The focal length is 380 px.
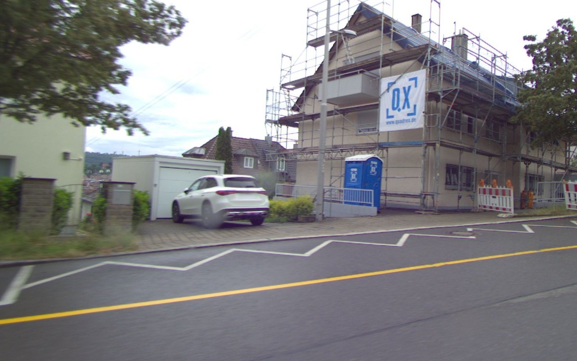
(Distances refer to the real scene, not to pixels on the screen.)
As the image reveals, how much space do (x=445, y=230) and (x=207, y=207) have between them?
22.3 feet

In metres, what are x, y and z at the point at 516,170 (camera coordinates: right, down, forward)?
(13.30, -0.52, 21.38)

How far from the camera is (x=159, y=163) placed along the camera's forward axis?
15751 millimetres

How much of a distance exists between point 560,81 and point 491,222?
764 cm

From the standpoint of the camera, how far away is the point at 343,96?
65.3 ft

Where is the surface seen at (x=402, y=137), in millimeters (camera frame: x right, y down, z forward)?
(5512, -1985, 17983)

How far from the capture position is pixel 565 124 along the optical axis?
14.0 m

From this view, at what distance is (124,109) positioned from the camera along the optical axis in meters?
7.59

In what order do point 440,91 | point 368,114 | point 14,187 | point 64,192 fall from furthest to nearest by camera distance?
point 368,114
point 440,91
point 64,192
point 14,187

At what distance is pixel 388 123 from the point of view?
55.7 ft

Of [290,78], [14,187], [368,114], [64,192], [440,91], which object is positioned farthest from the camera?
[290,78]

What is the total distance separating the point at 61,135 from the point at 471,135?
61.0 ft

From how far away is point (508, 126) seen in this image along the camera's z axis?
21.5 meters

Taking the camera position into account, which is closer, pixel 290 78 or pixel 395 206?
pixel 395 206

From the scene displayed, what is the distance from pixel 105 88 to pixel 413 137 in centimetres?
1328

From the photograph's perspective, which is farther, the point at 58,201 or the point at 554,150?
the point at 554,150

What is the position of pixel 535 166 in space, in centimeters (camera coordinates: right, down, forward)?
(1555, -83, 2301)

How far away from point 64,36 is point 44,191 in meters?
6.07

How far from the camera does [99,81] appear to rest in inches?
292

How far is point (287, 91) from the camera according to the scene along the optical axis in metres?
24.3

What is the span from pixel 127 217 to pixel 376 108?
13044 mm

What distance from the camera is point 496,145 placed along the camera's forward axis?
22.0m

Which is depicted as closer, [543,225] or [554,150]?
[543,225]
